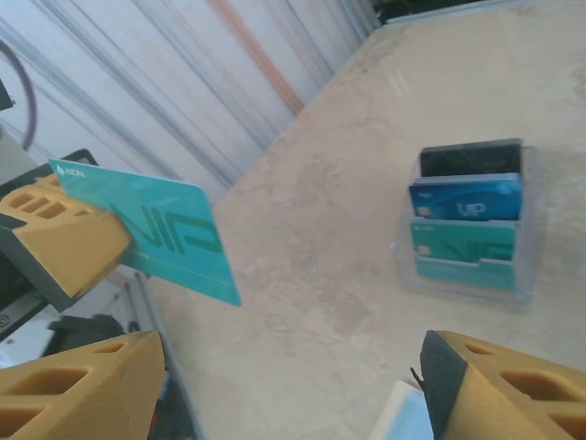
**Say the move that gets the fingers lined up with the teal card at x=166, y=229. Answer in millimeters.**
47 mm to the left and 9 mm up

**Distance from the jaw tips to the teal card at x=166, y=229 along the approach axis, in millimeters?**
47 mm

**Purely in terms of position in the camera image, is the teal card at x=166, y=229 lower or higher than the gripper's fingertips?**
higher

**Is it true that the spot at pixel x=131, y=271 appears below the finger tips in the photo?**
no

